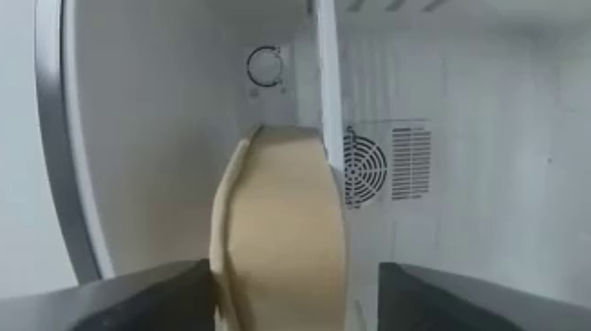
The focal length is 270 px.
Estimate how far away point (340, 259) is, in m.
0.091
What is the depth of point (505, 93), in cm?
28.7
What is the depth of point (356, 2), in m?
0.240
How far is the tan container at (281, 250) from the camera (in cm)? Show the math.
Actual span ≈ 4.8 cm
Edge pixels: (210, 253), (346, 253)
Span in the image = 346 − 210 = 136 px
Depth = focal length × actual span / span in the image = 270 × 4.8 / 136 = 9.5 cm
